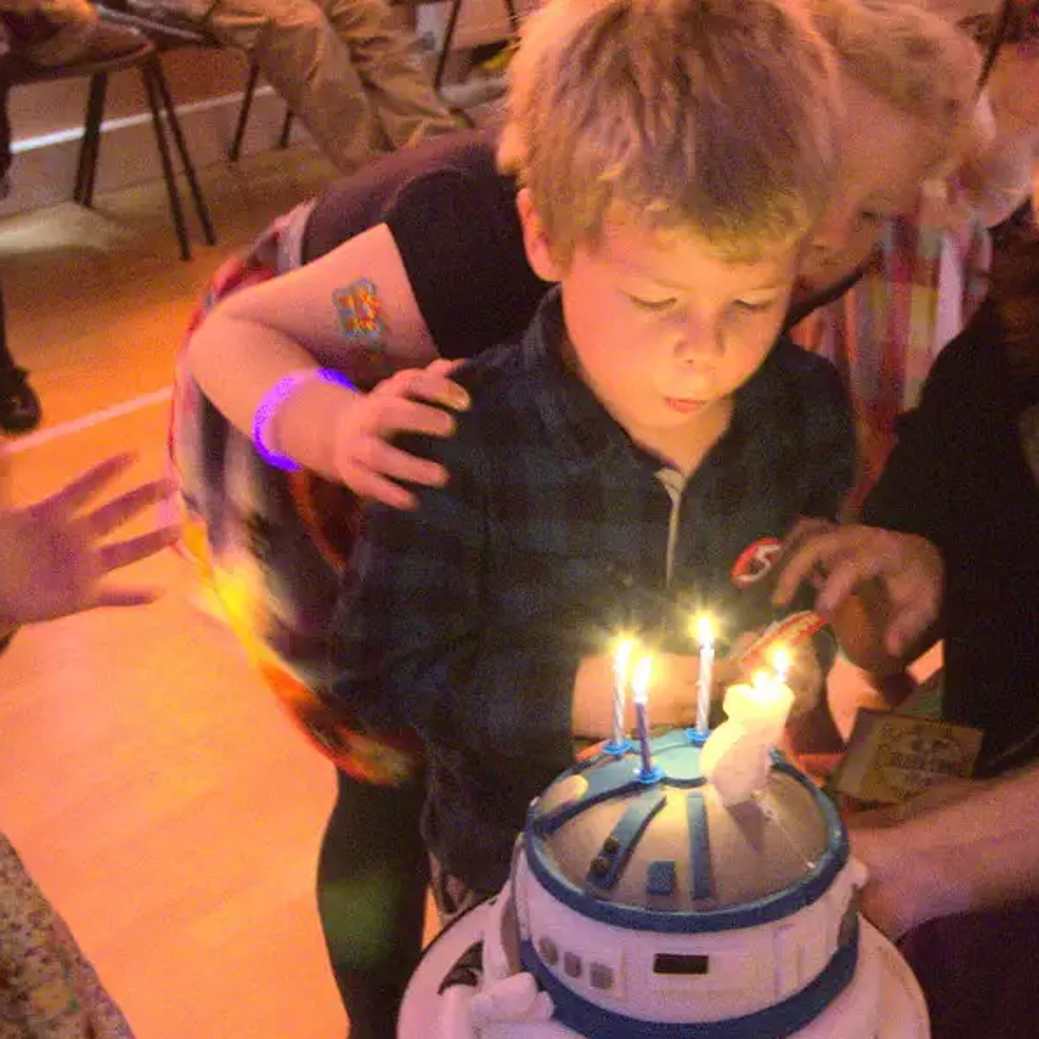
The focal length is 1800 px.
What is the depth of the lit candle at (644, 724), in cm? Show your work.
Opposite edges: (642, 654), (642, 779)
Actual span: about 8.6 cm
Span in pixels = 779 - 654 = 125 px
Depth = focal length * actual span / span in pixels = 1800 * 8.6 / 125 = 123.8 cm
